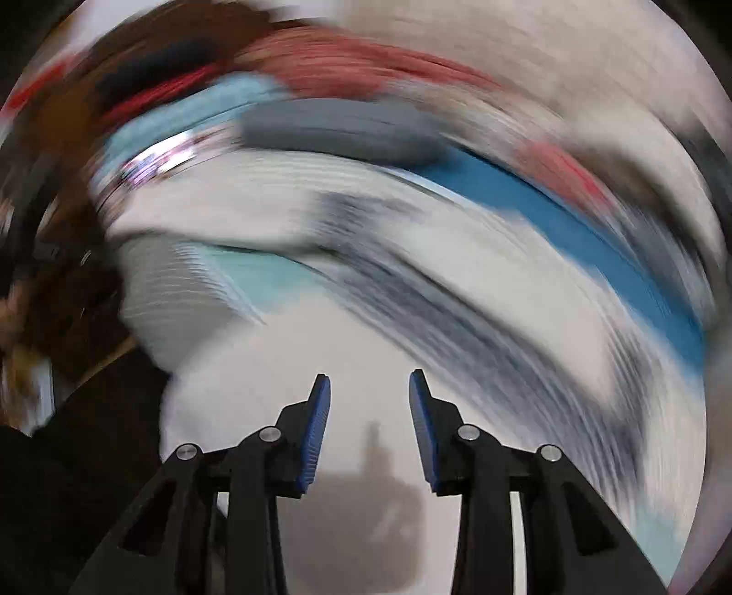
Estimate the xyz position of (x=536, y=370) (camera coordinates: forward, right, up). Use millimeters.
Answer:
(200, 139, -49)

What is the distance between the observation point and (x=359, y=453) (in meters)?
0.17

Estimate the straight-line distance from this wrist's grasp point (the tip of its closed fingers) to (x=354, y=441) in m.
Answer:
0.07

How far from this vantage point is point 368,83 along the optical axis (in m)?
0.69

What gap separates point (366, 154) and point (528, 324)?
43.0 cm

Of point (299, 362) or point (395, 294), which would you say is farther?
point (395, 294)

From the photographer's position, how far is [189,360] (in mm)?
203

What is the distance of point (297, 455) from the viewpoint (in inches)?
2.86

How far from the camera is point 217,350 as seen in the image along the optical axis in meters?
0.21

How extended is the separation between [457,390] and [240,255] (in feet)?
0.88

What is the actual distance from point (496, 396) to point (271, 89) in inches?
44.66

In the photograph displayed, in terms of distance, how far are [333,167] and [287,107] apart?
235 mm

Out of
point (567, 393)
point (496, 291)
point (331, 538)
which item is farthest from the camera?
point (496, 291)

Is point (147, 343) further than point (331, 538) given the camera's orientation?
Yes

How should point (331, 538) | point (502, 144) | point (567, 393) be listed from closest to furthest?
point (331, 538) < point (567, 393) < point (502, 144)

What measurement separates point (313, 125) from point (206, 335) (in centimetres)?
48.3

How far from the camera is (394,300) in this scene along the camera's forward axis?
25.3 cm

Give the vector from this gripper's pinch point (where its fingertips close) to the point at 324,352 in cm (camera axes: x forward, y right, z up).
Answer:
(8.8, -3.6, 0.4)

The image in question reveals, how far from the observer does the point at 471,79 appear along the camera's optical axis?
804 mm

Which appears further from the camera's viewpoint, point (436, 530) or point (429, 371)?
point (429, 371)

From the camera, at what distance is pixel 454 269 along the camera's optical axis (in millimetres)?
269

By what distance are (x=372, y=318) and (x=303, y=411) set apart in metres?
0.15

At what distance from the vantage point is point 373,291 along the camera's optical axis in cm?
26.2

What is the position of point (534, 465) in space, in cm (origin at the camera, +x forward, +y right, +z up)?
(6.4, 5.0, -4.6)

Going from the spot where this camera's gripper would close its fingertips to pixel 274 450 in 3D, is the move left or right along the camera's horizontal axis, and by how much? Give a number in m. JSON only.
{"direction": "left", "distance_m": 0.028}

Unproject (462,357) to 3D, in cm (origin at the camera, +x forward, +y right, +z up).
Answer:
(21.4, 7.5, -3.7)

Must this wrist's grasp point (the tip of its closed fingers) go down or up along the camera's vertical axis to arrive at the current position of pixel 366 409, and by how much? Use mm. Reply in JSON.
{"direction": "down", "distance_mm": 32}
